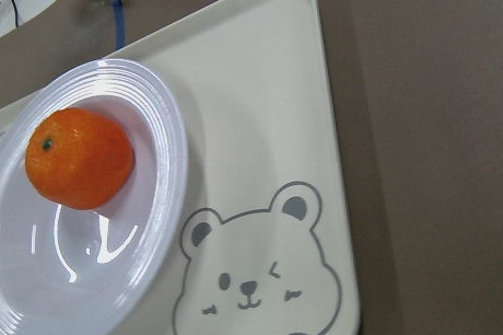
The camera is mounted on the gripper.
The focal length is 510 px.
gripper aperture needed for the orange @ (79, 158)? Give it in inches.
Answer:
2.8
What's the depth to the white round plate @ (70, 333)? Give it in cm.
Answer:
35.3
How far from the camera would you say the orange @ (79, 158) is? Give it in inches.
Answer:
13.4
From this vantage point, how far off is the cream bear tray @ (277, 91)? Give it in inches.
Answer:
13.4
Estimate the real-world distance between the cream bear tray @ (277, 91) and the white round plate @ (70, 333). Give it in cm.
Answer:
22.1
